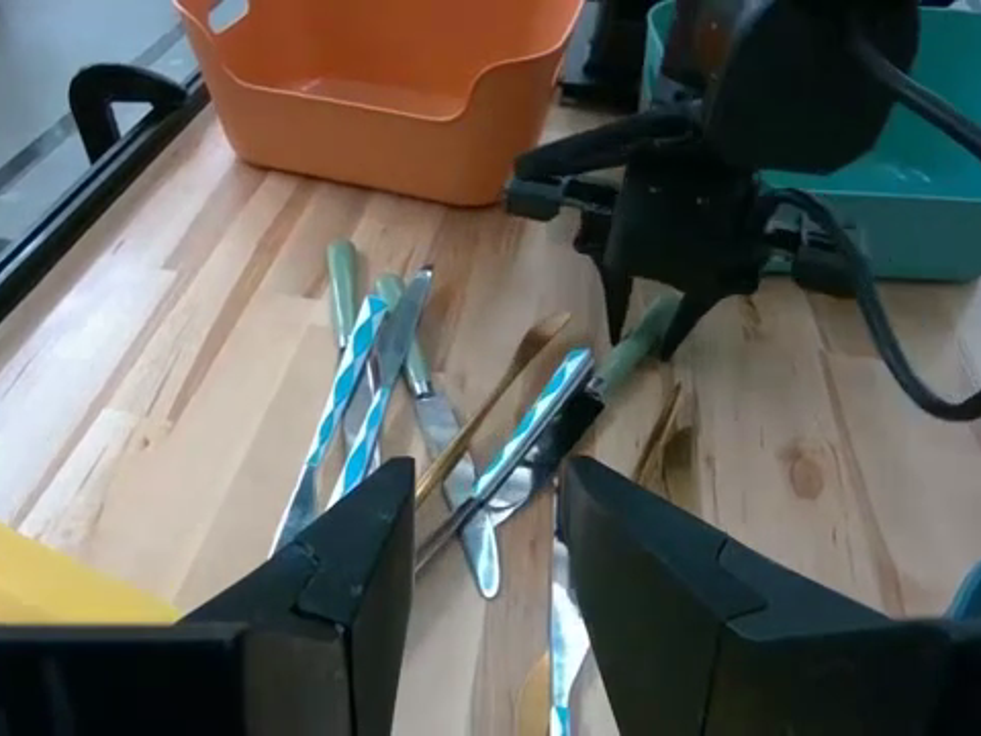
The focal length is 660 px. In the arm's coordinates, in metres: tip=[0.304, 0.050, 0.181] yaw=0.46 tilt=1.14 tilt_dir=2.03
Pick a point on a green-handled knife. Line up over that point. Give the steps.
Green-handled knife: at (597, 381)
Going straight down, the gripper lands: below the image
Gap right in the image ≈ 0.085 m
Gap up in the image ≈ 0.205 m
Image right, in the arm's axes = (cos(yaw), sin(yaw)) = (cos(0.46), sin(0.46)) = (0.896, 0.444)
Image up, in the arm's axes = (-sin(yaw), cos(yaw)) = (-0.444, 0.896)
Move = gap right × image right + gap up × image up = 0.085 × (0.896, 0.444) + 0.205 × (-0.444, 0.896) = (-0.015, 0.221) m
New position = tip + move = (0.304, 0.050) + (-0.015, 0.221) = (0.289, 0.271) m
Length of the move = √((-0.015)² + 0.221²) = 0.222 m
Already lined up (within 0.02 m)? 0.222 ≥ 0.02, so no
